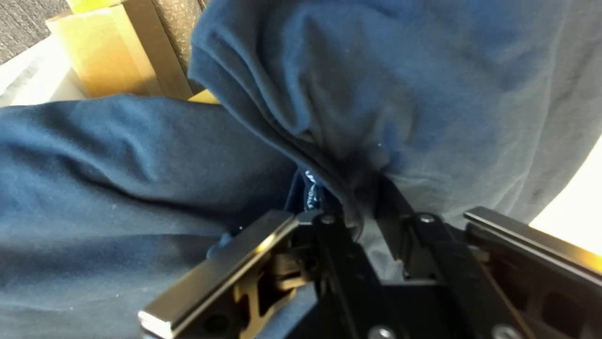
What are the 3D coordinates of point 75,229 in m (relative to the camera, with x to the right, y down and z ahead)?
(-0.103, 0.027, 0.159)

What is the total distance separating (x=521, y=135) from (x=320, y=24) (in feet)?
0.370

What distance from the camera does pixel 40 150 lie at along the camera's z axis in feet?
0.501

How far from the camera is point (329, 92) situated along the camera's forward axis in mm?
147

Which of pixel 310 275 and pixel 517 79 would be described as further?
pixel 517 79

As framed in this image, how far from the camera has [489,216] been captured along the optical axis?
128 mm

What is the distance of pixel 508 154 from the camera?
0.564ft

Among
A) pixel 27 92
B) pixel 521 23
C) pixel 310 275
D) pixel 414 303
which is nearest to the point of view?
pixel 414 303

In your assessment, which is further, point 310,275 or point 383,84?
point 383,84

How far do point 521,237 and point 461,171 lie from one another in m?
0.058

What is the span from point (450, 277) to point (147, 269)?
0.440 ft

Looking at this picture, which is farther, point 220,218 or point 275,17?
point 220,218

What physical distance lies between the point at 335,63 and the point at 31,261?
169mm

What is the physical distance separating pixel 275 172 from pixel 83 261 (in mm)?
101

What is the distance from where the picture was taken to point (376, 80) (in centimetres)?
15.0

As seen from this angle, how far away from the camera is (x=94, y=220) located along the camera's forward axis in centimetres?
15.4

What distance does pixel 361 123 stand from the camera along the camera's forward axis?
0.153m

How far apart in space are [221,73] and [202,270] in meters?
0.076

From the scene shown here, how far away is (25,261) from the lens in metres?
0.163

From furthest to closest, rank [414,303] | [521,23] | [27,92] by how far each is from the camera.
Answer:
[27,92] > [521,23] > [414,303]

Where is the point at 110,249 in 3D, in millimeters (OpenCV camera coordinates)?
(-90, 38, 165)

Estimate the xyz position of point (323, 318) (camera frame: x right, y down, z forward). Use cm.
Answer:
(0.6, 3.6, 8.5)

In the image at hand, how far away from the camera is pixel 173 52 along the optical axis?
0.486m
